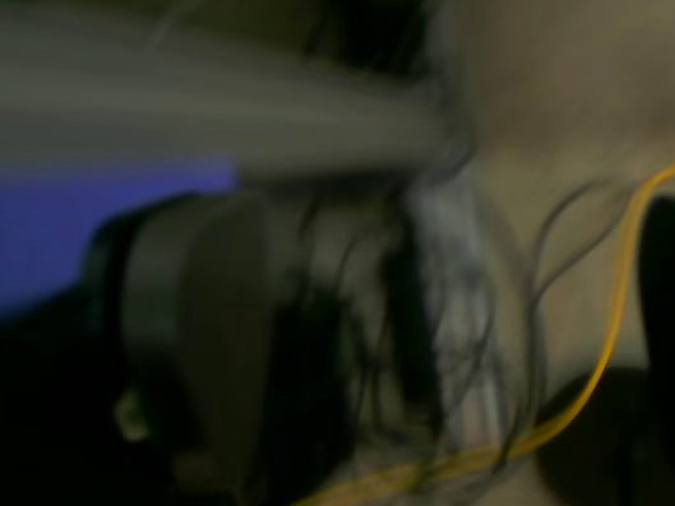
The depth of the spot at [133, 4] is 88.0 cm.
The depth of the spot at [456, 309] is 77.7 cm.
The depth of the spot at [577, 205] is 72.3 cm.
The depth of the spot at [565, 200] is 72.7 cm.
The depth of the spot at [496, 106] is 73.8 cm.
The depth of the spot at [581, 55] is 69.6 cm.
